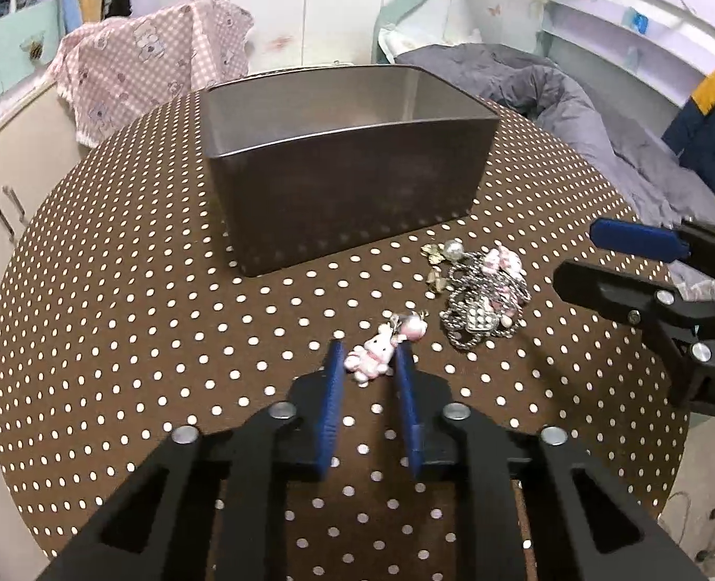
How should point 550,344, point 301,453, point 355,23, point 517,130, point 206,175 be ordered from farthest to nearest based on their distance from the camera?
point 355,23 > point 517,130 > point 206,175 > point 550,344 > point 301,453

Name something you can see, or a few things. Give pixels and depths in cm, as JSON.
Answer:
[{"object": "pink bunny charm", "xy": [370, 355], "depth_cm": 12.4}, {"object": "table", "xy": [106, 313], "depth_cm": 13.1}]

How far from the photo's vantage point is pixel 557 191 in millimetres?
220

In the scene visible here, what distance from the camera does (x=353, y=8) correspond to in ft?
3.73

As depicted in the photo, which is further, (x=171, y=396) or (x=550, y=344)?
(x=550, y=344)

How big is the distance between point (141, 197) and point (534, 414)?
270 millimetres

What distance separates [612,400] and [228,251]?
0.700 feet

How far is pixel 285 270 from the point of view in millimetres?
156

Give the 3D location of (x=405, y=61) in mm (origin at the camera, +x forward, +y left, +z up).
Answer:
(1143, -205, 1001)

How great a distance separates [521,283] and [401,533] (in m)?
0.13

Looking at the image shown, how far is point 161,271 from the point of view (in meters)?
0.15

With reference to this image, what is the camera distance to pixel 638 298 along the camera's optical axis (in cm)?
7.9

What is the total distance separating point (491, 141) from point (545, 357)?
112mm

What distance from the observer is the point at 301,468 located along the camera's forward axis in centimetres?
6.5

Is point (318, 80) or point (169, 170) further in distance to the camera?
point (169, 170)

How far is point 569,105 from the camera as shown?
0.68 meters

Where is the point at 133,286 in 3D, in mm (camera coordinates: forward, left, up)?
(142, 119, 0)

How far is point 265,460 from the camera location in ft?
0.20
